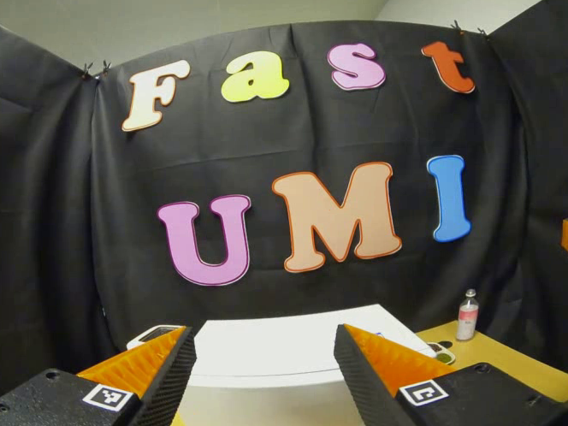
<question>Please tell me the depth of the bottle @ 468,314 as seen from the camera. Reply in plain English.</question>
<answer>Close to 57 cm.</answer>
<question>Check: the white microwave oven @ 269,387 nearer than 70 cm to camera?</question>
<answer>yes</answer>
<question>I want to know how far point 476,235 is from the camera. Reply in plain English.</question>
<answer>Somewhere near 71 cm.</answer>
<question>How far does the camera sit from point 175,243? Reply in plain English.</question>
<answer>Around 79 cm.</answer>
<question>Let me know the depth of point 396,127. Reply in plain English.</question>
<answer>Around 75 cm.</answer>
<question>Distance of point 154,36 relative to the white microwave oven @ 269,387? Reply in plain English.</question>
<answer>About 163 cm.</answer>
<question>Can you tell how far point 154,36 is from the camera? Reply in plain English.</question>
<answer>101 cm from the camera.</answer>
